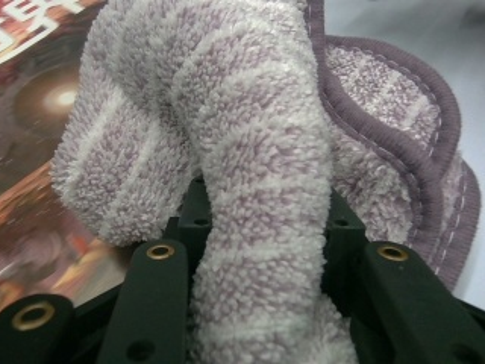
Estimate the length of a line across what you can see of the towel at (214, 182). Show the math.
Real span: about 13.2 cm
Edge pixels: (53, 182), (473, 182)
Span in the image = 473 - 53 = 420 px
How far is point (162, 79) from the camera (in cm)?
7.8
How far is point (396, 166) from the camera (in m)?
0.10
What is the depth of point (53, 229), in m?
0.12
